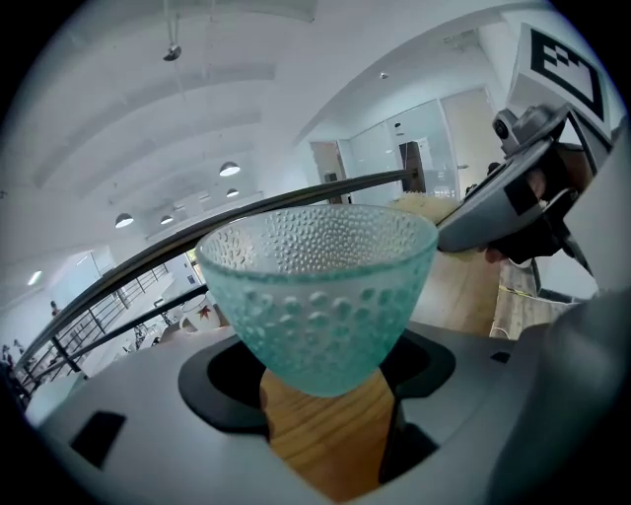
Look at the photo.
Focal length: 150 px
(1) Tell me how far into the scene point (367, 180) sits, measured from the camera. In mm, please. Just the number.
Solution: 883
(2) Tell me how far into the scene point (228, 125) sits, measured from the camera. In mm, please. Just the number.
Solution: 2743
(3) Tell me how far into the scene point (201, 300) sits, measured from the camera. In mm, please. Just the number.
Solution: 322
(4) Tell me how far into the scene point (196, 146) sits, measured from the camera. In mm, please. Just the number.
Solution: 2745
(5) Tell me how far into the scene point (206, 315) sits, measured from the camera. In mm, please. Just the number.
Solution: 309
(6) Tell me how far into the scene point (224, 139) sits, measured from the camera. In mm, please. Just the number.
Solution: 3093
